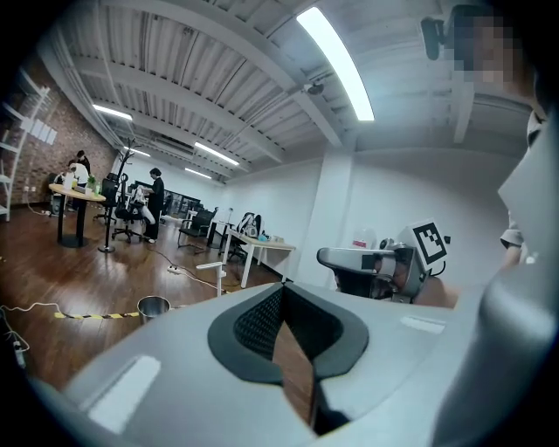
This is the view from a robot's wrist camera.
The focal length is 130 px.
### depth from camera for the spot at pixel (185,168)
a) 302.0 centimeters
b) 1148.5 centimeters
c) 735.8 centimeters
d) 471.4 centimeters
d) 471.4 centimeters

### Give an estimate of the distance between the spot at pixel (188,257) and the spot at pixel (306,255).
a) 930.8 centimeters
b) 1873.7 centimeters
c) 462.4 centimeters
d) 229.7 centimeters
d) 229.7 centimeters

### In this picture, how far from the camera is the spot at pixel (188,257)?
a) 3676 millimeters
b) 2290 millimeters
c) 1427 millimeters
b) 2290 millimeters

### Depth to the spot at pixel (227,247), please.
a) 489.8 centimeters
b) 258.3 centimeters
b) 258.3 centimeters

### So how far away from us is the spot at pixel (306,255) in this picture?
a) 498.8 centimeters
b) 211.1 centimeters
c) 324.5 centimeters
b) 211.1 centimeters

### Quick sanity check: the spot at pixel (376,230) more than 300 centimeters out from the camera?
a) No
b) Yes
a) No

